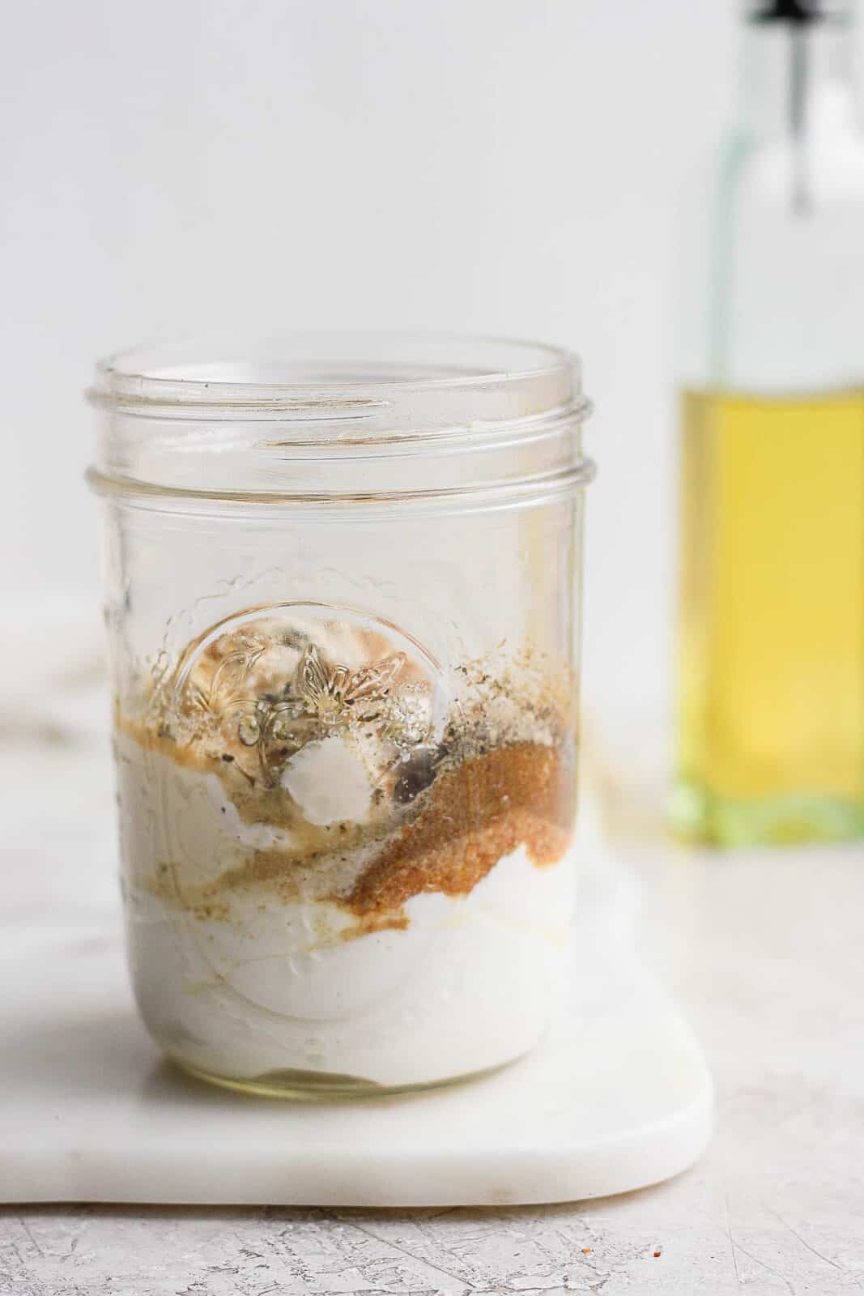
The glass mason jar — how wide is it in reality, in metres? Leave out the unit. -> 0.078
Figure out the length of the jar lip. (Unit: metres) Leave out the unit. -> 0.088
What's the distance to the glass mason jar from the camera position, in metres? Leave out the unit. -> 0.405
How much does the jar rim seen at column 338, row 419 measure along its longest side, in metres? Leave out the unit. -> 0.083
